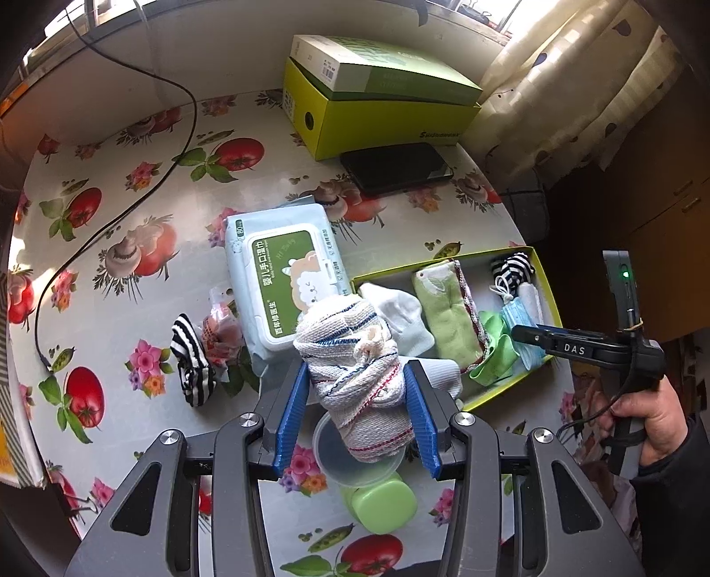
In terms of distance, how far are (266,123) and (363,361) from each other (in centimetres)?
38.3

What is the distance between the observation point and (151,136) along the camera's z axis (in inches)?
10.98

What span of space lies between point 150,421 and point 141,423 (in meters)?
0.012

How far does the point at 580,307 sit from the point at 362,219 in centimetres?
99.5

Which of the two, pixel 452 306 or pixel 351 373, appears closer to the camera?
pixel 351 373

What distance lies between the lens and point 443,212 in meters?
0.347

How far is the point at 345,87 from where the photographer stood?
224 millimetres

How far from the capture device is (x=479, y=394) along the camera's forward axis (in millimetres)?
261

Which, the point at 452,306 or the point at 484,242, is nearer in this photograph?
the point at 452,306

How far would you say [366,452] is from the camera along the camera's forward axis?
0.369 ft

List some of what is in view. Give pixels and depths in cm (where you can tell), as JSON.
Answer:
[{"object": "black cable", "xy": [117, 224]}, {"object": "green container", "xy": [382, 506], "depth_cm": 16.5}, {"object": "yellow-green box", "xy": [544, 284], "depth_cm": 32.2}, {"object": "black phone", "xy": [395, 169], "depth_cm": 34.0}, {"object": "rolled white striped cloth", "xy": [355, 355], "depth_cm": 11.2}, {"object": "clear lid", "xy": [355, 466]}]

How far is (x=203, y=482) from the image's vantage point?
185 millimetres

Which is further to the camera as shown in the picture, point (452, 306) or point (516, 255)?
point (516, 255)

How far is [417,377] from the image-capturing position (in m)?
0.104

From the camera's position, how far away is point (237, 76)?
29.3 centimetres

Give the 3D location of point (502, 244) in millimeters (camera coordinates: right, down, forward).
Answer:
(225, -80, 361)

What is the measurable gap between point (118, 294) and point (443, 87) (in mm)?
462

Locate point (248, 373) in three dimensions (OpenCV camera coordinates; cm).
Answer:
(-9.6, 6.9, 23.1)
